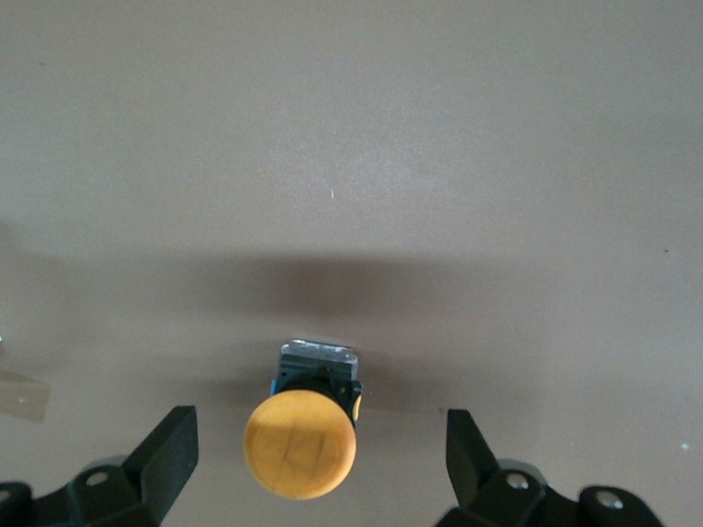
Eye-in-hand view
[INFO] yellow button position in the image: (300, 445)
